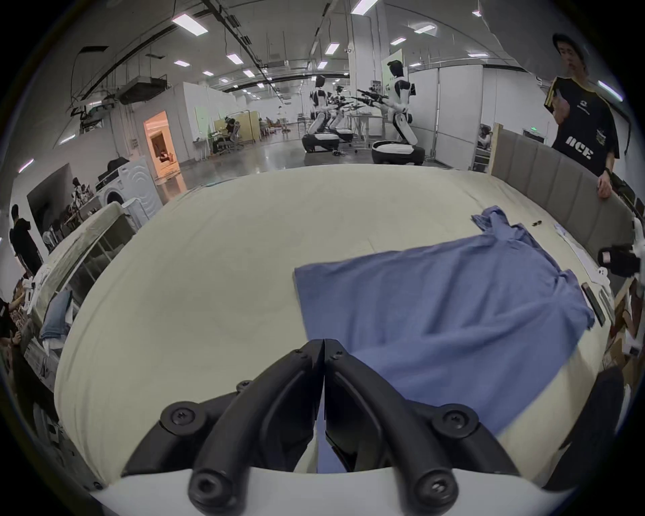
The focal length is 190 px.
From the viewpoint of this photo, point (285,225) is 0.427m away.
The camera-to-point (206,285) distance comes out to 0.299m.
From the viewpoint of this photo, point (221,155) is 5.111m away.
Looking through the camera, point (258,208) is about 0.518m away.
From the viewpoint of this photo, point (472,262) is 0.289m away.
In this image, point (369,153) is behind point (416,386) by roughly 3.027m.
